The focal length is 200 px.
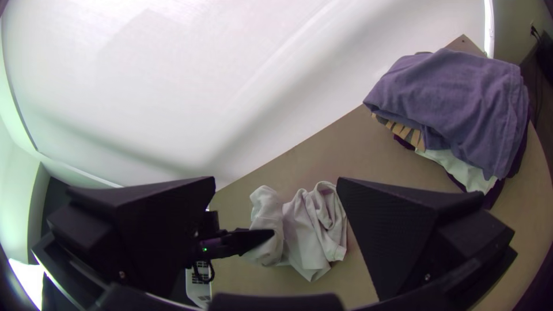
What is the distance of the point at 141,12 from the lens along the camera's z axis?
281 mm

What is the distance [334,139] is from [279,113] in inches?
7.12

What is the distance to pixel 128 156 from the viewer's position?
67.7cm

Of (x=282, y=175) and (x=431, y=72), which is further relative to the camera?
(x=282, y=175)

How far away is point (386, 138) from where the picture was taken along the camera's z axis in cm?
39.1

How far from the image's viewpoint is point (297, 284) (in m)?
0.411

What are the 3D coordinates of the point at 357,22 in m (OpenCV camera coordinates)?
(0.181, -0.246, 0.369)

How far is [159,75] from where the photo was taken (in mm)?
419

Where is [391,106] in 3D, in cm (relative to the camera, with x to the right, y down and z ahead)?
(19.4, -4.3, 29.4)

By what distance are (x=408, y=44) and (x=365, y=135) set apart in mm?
278

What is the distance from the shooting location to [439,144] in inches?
9.46

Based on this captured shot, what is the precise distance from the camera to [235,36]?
0.379 meters

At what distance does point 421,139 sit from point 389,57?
0.276 meters

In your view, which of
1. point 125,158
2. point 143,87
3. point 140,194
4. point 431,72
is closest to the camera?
point 140,194

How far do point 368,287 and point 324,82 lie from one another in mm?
512

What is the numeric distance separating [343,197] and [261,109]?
48.0 centimetres

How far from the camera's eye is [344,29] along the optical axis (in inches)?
15.16

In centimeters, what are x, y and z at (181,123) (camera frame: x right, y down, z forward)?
(-30.1, -2.7, 57.0)

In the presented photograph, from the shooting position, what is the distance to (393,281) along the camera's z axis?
0.049m

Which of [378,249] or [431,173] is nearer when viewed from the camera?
[378,249]

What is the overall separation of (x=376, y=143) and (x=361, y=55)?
0.223 m

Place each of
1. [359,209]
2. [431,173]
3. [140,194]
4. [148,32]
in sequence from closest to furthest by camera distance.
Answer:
[140,194] → [359,209] → [431,173] → [148,32]

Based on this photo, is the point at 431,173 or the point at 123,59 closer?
the point at 431,173
